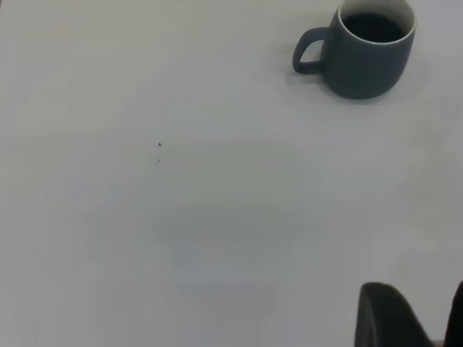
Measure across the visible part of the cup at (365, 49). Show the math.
Physical size ≈ 11.9 cm
Edges: (294, 49), (410, 49)
Size in pixels = 410 - 294 = 116 px
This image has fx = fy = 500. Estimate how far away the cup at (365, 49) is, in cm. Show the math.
Depth = focal length * physical size / size in pixels = 500 * 11.9 / 116 = 51.3 cm
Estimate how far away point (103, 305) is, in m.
0.469
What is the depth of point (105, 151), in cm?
54.4
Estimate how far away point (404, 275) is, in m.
0.481
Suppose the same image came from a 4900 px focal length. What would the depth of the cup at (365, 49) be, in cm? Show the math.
Depth = focal length * physical size / size in pixels = 4900 * 11.9 / 116 = 502.7 cm
